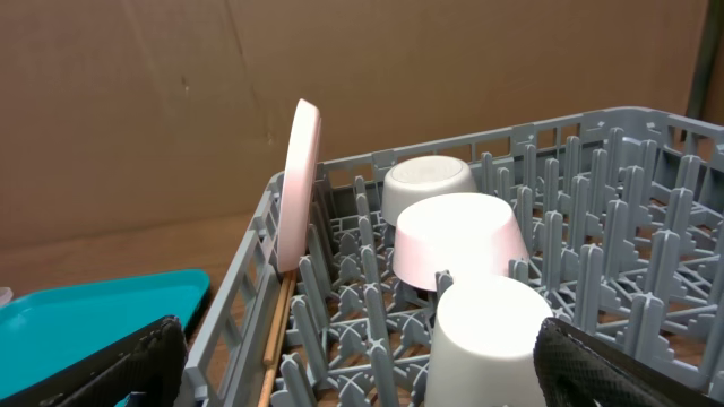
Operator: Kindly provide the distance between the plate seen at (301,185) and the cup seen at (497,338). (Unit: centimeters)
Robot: about 19.5 centimeters
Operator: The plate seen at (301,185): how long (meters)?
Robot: about 0.157 meters
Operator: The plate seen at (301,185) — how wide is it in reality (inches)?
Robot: about 1.0 inches
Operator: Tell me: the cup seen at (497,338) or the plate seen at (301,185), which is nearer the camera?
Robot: the cup
